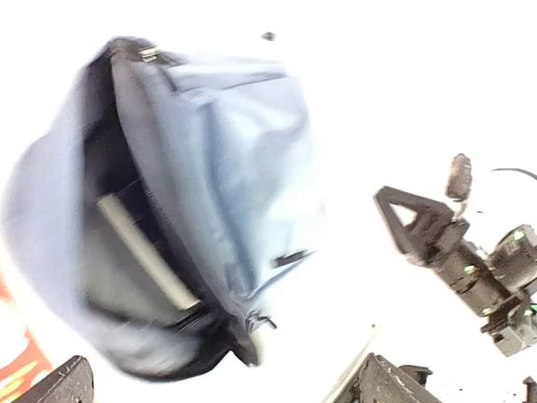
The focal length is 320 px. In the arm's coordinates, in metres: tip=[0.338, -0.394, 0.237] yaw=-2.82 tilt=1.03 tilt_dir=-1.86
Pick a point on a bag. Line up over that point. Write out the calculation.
Bag: pixel (211, 155)
Spot straight below the gripper: (63, 331)
Offset right in the image ≈ 0.103 m
Offset up in the image ≈ 0.176 m
Image right, in the arm's axes = (cos(yaw), sin(yaw)) = (cos(-2.82), sin(-2.82)) = (-0.949, -0.316)
Image up, in the arm's axes = (-sin(yaw), cos(yaw)) = (0.316, -0.949)
Move = offset right * image right + offset up * image up = 0.103 * (-0.949, -0.316) + 0.176 * (0.316, -0.949) = (-0.042, -0.200) m
Goal = tip + move = (0.338, -0.394) + (-0.042, -0.200) = (0.296, -0.594) m
Length of the move = sqrt((-0.042)^2 + (-0.200)^2) = 0.204 m
Lined up before moving (within 0.02 m)? 0.204 >= 0.02, so no
